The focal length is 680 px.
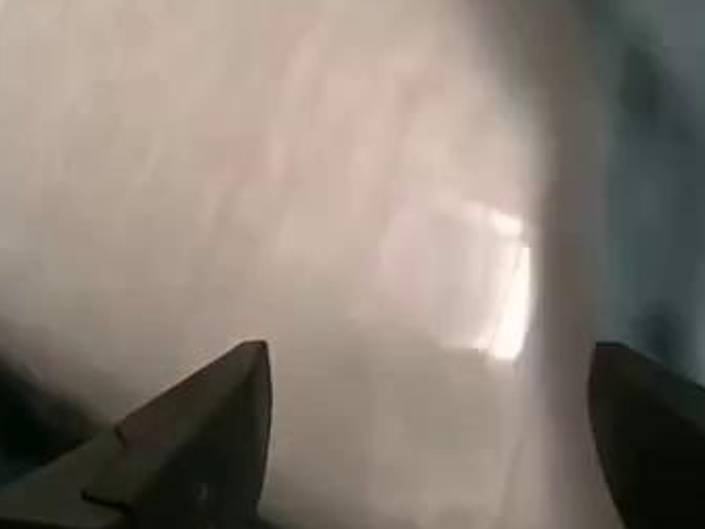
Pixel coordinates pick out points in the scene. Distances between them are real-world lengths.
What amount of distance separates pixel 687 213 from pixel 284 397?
0.466 ft

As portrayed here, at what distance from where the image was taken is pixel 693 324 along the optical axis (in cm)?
21.5

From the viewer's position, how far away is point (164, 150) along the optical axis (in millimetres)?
210

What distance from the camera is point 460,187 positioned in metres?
0.214

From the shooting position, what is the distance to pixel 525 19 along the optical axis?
220mm

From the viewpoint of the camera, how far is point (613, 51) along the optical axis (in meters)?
0.221

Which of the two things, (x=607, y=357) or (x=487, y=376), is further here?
(x=487, y=376)

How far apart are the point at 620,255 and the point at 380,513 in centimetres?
11.0

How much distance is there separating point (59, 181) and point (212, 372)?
0.464ft

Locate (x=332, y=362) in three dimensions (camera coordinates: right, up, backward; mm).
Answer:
(-6, -29, -206)

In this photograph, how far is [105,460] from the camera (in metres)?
0.067

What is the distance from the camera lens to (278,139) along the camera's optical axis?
21.2 cm

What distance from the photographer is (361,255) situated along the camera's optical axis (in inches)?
8.25

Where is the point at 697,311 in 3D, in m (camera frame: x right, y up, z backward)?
(0.111, -0.015, -0.215)

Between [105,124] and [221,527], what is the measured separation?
0.159 metres

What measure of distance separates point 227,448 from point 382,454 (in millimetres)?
128

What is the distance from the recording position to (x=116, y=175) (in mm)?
209

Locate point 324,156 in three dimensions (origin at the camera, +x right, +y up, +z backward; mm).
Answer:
(-9, 34, -212)

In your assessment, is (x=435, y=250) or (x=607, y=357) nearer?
(x=607, y=357)

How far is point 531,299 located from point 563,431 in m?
0.042
